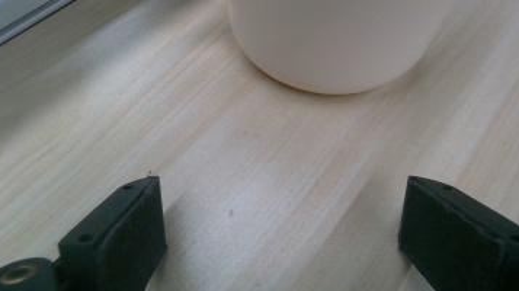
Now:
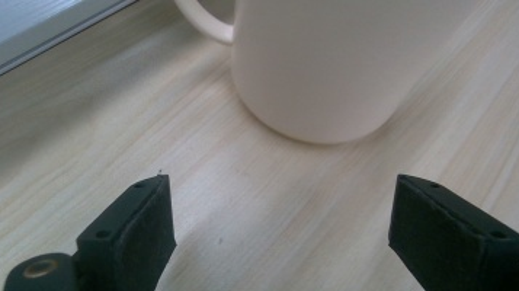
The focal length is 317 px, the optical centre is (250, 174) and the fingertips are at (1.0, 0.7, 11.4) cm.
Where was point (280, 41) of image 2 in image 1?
out of view
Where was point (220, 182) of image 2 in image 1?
[227, 147]
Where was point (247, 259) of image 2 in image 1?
[265, 232]
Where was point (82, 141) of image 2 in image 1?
[69, 116]
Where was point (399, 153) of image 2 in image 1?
[436, 100]
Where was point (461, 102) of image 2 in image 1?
[506, 38]
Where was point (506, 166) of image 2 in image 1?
out of view
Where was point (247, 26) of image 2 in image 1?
out of view
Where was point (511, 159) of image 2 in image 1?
out of view
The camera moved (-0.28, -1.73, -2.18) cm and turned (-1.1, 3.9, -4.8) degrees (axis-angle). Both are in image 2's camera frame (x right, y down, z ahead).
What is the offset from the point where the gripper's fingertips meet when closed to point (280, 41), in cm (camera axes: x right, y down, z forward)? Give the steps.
Match in image 1: out of view, so can't triangulate
Estimated depth: about 11.2 cm
Right of the camera = (x - centre x) * depth / focal length = (280 - 250) * 11.2 / 317 = 1.1 cm
Down from the camera = (y - centre y) * depth / focal length = (41 - 174) * 11.2 / 317 = -4.7 cm
Offset = (right, down, depth) - fingertips = (1.1, -4.7, 11.2) - (1.0, 0.7, 11.4) = (0.1, -5.4, -0.2) cm
Is that point where the fingertips would close? no
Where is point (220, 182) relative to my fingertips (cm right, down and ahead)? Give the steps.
Match in image 1: (227, 147)
Lens distortion: small
With the camera's turn undone = (227, 147) rotated by (1.1, -3.9, 4.8) degrees = (208, 138)
Parallax in y = 138 - 182 = -44 px
Pixels from centre = 138 - 174 = -36 px
Depth = (focal length * move down - pixels from centre * move ahead) / parallax = (317 * (-1.73) - (-36) * (-2.18)) / (-44) = (-548.41 - 78.48) / (-44) = -626.89 / (-44) = 14.2 cm
Right of the camera = (x - centre x) * depth / focal length = (220 - 250) * 14.2 / 317 = -1.3 cm
Down from the camera = (y - centre y) * depth / focal length = (182 - 174) * 14.2 / 317 = 0.4 cm
Offset = (right, down, depth) - fingertips = (-1.3, 0.4, 14.2) - (1.0, 0.7, 11.4) = (-2.3, -0.3, 2.8) cm
Is that point where the fingertips would close? no
